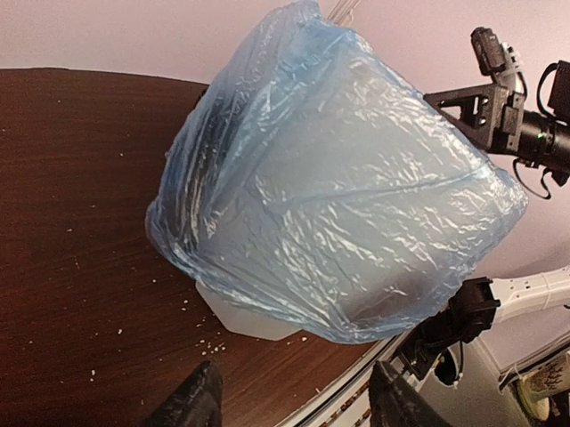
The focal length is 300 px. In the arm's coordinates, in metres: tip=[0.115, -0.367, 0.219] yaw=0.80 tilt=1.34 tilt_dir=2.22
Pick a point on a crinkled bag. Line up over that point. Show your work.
Crinkled bag: at (321, 200)
Spot straight below the gripper: below the image
Offset right in the image ≈ 0.001 m
Offset up in the image ≈ 0.078 m
Image right, in the arm's axes = (cos(yaw), sin(yaw)) = (cos(0.80), sin(0.80)) = (0.697, 0.717)
Image up, in the arm's axes = (-sin(yaw), cos(yaw)) = (-0.717, 0.697)
Move = offset right × image right + offset up × image up = 0.001 × (0.697, 0.717) + 0.078 × (-0.717, 0.697) = (-0.055, 0.055) m
New position = tip + move = (0.115, -0.367) + (-0.055, 0.055) = (0.060, -0.312) m
Length of the move = √((-0.055)² + 0.055²) = 0.078 m
Lined up already (within 0.02 m)? 0.078 ≥ 0.02, so no
